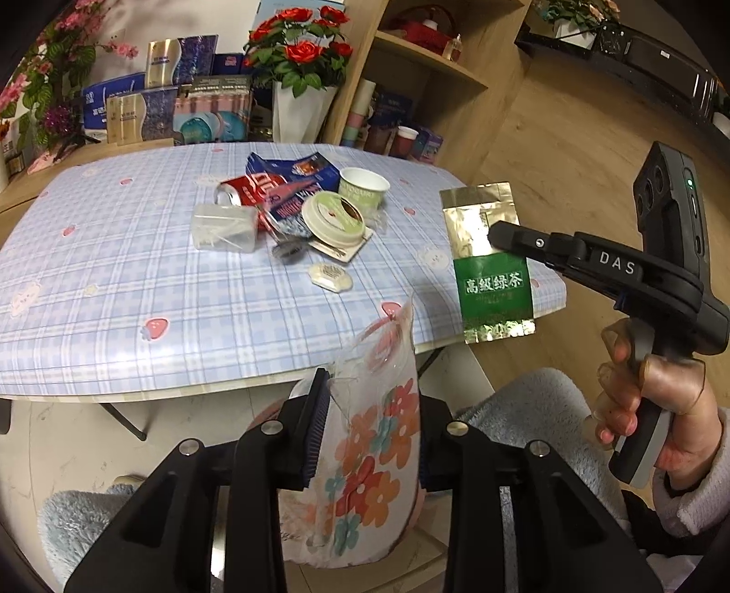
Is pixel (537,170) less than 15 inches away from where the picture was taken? No
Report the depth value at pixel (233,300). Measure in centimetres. That's 26.7 centimetres.
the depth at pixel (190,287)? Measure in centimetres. 26.0 centimetres from the camera.
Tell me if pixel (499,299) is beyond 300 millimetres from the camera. No
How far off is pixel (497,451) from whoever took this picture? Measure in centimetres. 6.6 centimetres or so.
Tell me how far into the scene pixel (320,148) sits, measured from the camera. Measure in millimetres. Pixel (320,148) sits about 642 millimetres away.
